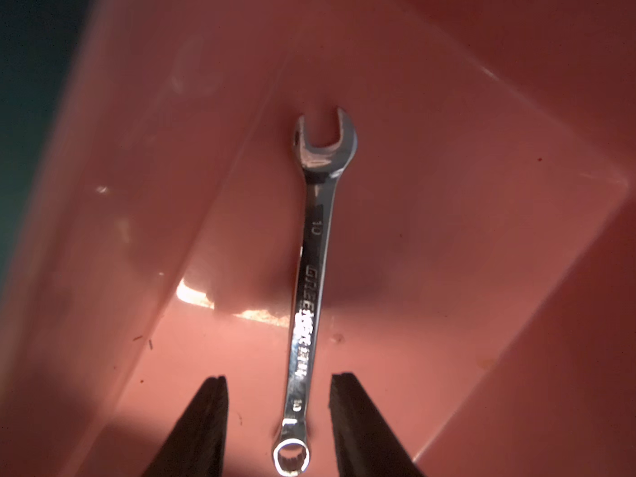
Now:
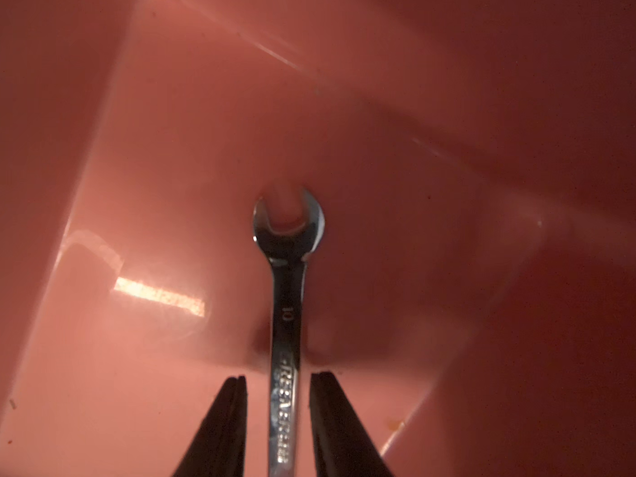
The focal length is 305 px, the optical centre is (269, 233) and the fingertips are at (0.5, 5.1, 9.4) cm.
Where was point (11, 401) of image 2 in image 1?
[150, 342]
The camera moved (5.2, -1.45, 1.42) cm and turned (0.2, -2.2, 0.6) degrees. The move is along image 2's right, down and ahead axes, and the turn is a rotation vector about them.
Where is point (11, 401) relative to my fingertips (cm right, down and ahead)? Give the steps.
In image 1: (150, 342)
Lens distortion: small
Without the rotation = (150, 342) rotated by (-0.2, 2.2, -0.6) degrees = (164, 343)
Shift in x = 164 - 11 = 153 px
Pixels from centre = 164 - 269 = -105 px
Depth = (focal length × move right - pixels from centre × move ahead) / shift = (305 × 5.2 - (-105) × 1.42) / 153 = (1586 - (-149.1)) / 153 = 1735.1 / 153 = 11.3 cm
Right of the camera ≈ -9.6 cm
Down from the camera ≈ 5.8 cm
From the fingertips = (right, down, depth) - fingertips = (-9.6, 5.8, 11.3) - (0.5, 5.1, 9.4) = (-10.1, 0.7, 1.9) cm
Is that point where the fingertips would close? no
